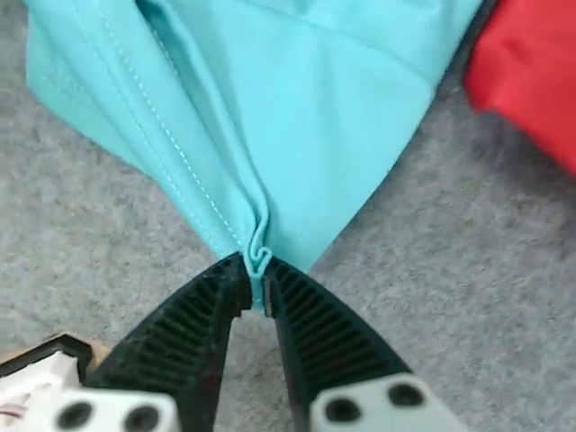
How far does pixel 146,23 lie from the point of view of this shot?
1: 54.8 centimetres
2: 111.5 centimetres
3: 26.9 centimetres
4: 13.2 centimetres
4
How far away from the viewer does the shirt located at 271,108 sit?
1: 29.1 centimetres
2: 14.8 centimetres
3: 57.4 centimetres
4: 113.1 centimetres
2
How far is pixel 13,111 from where the picture was taken?
1: 7.8 centimetres
2: 15.3 centimetres
2
Is pixel 511,325 nearer than 40 centimetres to the camera or not?
1: Yes
2: No
1
Say whether pixel 120,115 sits closer to the lens than pixel 153,337 does.
1: Yes
2: No
2
How far do you reckon the shirt located at 271,108 is from pixel 472,288?
1: 5.7 centimetres
2: 26.7 centimetres
3: 12.4 centimetres
3
Tell me how far into the scene pixel 312,339 sits, measured from the camera.
1: 9.5 centimetres
2: 4.4 centimetres
1
Estimate the camera's range to pixel 472,288.
1: 18.9 centimetres
2: 38.1 centimetres
1
